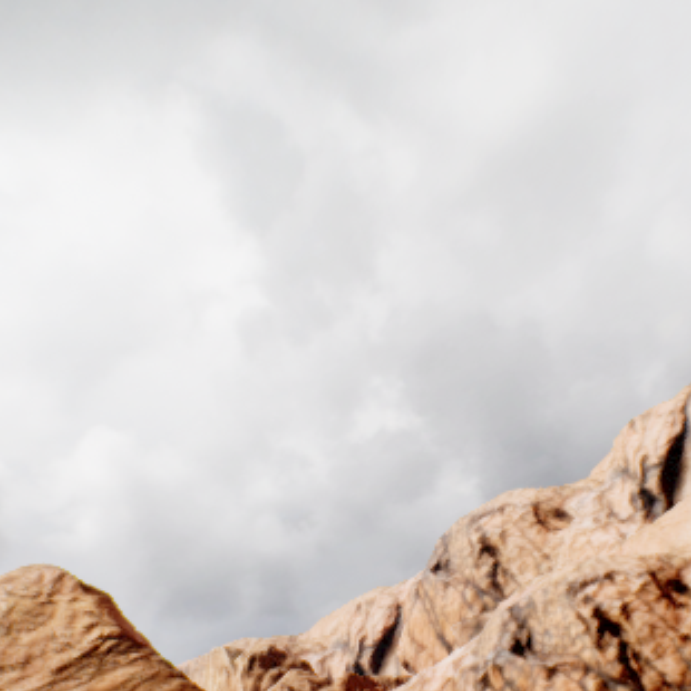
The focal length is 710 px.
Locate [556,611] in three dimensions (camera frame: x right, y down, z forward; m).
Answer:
(13.34, 17.01, 42.09)

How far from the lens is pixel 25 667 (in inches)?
1102

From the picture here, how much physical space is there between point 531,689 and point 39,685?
89.8 ft

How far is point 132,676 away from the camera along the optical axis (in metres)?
28.0

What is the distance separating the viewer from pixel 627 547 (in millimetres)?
54937

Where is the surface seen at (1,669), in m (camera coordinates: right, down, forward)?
(-13.72, 13.18, 27.79)

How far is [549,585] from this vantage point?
4353 centimetres

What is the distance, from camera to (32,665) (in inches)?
1108

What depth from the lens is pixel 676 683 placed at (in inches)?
1483

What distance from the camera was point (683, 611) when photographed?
40.5 meters

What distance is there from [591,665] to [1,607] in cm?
3150

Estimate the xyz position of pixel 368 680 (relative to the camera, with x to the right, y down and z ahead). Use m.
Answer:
(2.52, 35.66, 70.36)

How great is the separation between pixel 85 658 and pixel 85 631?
155cm

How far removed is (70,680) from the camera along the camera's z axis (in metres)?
27.3

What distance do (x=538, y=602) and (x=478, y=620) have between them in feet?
51.8

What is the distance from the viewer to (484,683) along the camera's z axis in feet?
137
